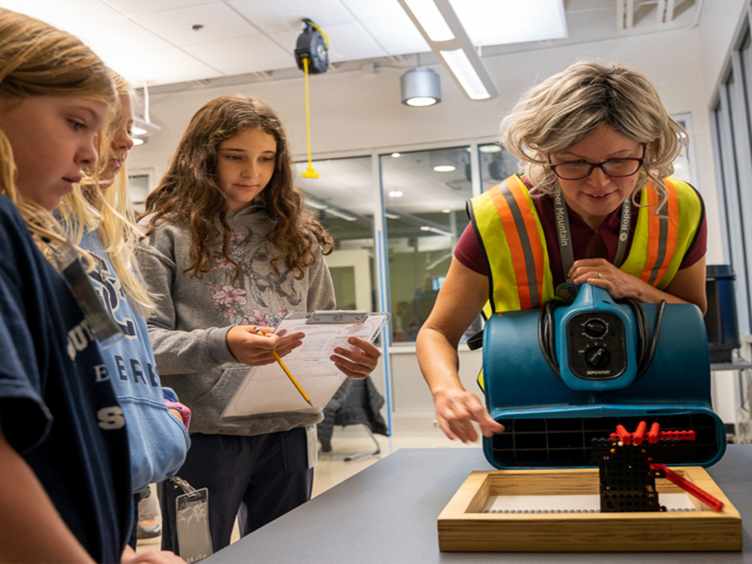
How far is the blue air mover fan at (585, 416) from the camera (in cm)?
113.0
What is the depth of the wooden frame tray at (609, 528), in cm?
83.6
